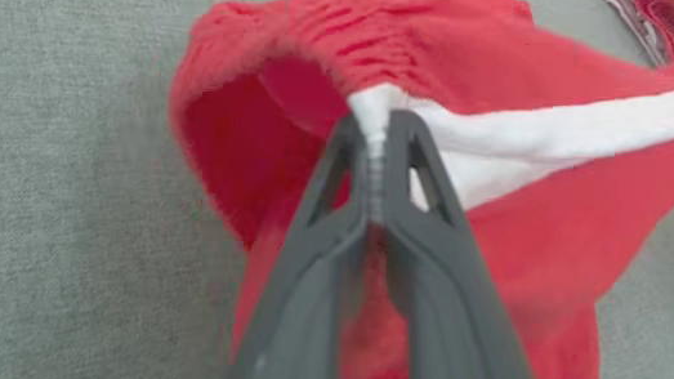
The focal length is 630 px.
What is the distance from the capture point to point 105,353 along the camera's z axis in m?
0.172

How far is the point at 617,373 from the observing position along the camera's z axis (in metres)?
0.282

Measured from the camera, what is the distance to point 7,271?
165 millimetres

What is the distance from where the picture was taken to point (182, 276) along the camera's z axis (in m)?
0.189

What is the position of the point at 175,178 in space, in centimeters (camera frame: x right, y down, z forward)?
(-5.0, -0.4, 19.9)

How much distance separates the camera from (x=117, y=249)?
0.597 ft

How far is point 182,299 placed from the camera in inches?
7.35

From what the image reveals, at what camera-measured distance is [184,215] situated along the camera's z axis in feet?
0.642

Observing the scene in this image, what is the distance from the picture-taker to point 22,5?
0.638 ft

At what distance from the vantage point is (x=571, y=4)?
0.426 meters
